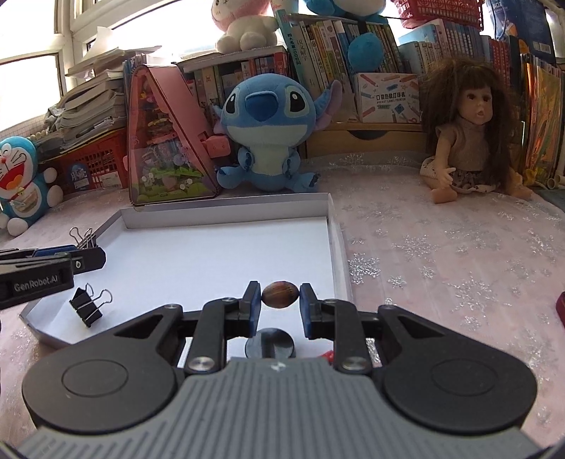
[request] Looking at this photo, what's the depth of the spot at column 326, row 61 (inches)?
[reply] 17.7 inches
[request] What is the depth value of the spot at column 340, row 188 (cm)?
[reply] 39.2 centimeters
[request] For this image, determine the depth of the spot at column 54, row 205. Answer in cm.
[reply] 49.8 centimeters
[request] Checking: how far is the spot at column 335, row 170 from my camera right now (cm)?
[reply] 44.4 centimeters
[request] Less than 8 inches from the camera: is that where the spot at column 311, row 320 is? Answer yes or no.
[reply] yes
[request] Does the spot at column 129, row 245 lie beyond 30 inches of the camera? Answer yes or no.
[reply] no
